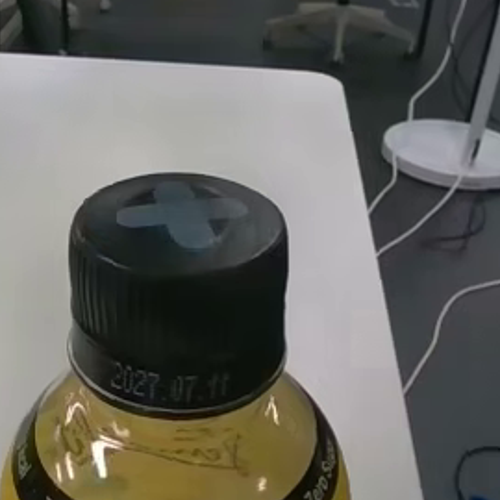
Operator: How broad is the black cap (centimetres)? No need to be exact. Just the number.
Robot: 3
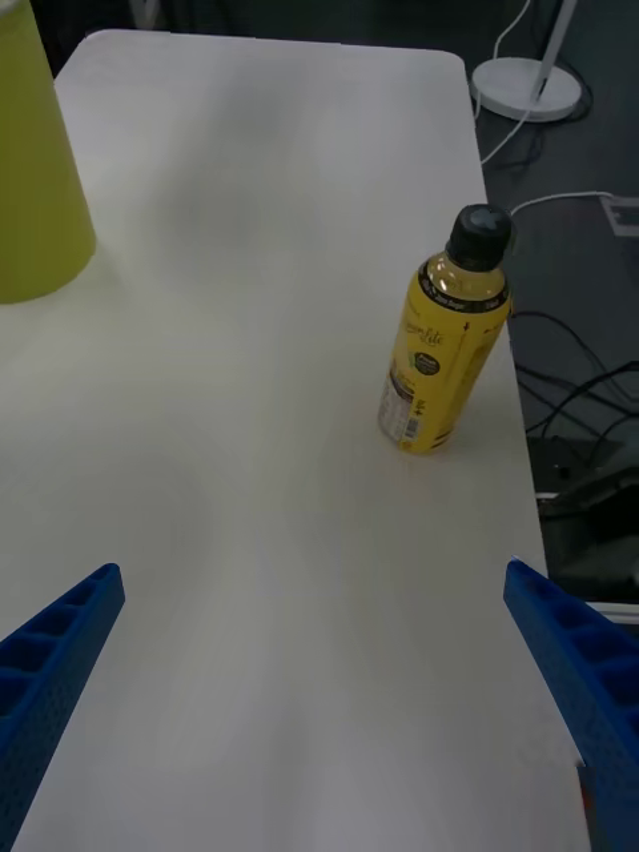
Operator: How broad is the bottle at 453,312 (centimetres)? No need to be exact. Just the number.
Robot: 6
